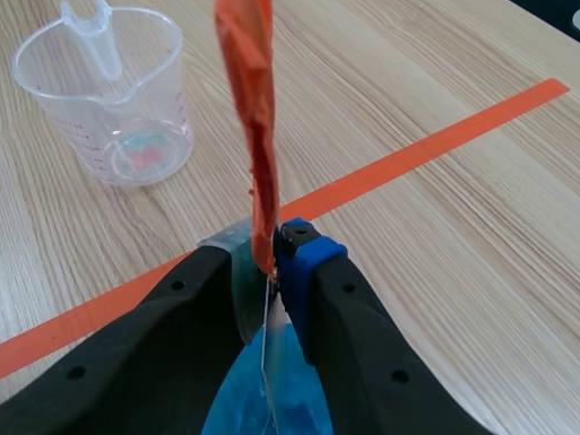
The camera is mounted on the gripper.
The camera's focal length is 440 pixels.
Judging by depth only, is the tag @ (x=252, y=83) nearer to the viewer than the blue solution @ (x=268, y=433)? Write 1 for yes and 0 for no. 1
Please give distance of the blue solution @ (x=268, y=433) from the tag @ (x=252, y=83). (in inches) The actual distance between the blue solution @ (x=268, y=433) and the tag @ (x=252, y=83) is close to 6.8 inches.
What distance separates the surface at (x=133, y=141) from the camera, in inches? The photo places the surface at (x=133, y=141) at a depth of 11.0 inches.
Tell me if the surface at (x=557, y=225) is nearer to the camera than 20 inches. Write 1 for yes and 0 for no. 1
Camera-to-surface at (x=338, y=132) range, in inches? The photo places the surface at (x=338, y=132) at a depth of 13.3 inches.
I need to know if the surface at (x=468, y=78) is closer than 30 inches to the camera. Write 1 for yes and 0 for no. 1
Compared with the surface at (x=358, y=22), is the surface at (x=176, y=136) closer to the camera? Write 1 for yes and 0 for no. 1
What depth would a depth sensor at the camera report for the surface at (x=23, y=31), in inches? The distance between the lens and the surface at (x=23, y=31) is 17.3 inches.
